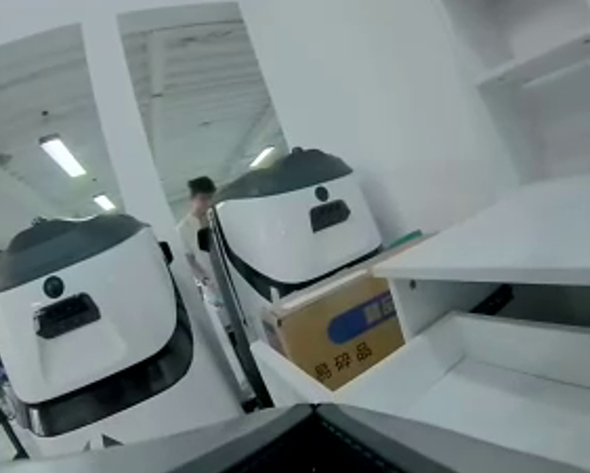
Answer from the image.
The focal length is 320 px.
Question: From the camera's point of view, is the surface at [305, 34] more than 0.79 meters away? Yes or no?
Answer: Yes.

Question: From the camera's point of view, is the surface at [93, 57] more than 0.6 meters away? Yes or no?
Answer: Yes.

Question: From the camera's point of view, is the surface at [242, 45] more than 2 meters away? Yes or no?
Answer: Yes.

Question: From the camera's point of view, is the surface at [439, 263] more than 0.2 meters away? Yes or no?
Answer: Yes.

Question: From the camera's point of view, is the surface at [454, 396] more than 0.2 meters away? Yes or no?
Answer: Yes.

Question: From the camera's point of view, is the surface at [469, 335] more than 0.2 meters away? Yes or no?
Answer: Yes.

